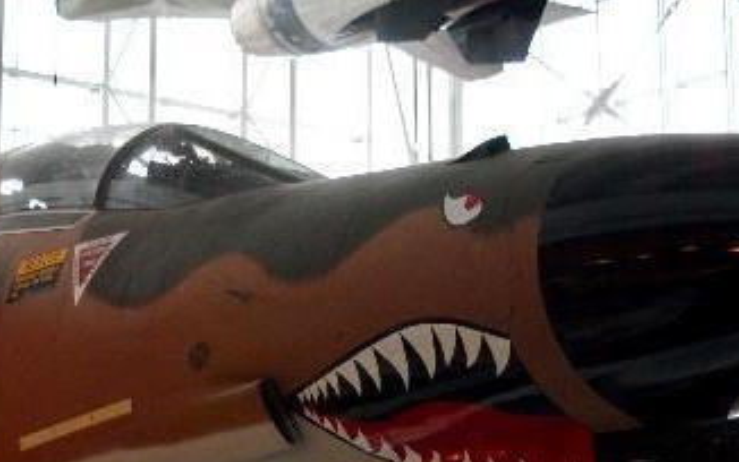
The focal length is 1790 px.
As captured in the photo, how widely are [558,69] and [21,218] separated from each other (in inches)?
822

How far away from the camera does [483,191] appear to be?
358 cm

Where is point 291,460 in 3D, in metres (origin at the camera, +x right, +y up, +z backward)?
(-0.18, -0.52, -3.99)

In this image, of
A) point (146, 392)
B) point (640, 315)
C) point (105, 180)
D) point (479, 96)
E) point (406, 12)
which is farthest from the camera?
point (479, 96)

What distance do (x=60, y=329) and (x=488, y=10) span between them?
10.0 meters

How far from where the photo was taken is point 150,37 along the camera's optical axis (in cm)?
2501

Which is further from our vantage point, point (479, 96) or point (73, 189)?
point (479, 96)

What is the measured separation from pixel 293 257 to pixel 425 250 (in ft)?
1.37

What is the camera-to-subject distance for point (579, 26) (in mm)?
25243

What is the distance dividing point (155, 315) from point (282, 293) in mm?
419

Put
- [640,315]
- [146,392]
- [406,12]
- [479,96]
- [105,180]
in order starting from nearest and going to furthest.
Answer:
[640,315] → [146,392] → [105,180] → [406,12] → [479,96]

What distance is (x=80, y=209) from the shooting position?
4.84 meters

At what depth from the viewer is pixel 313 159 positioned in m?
26.9

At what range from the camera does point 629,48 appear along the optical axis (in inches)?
966

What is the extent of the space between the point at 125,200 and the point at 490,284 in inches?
63.5

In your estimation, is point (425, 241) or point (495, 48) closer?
point (425, 241)

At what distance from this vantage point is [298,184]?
173 inches

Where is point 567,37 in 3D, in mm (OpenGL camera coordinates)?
(2790, 2725, -25390)

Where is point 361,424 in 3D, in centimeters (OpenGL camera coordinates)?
(-2, -40, -367)

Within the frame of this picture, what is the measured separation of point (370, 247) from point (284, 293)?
0.25 metres

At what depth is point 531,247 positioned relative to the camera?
134 inches

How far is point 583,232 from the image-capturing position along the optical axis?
332 cm

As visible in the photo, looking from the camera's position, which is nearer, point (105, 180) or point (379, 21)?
point (105, 180)
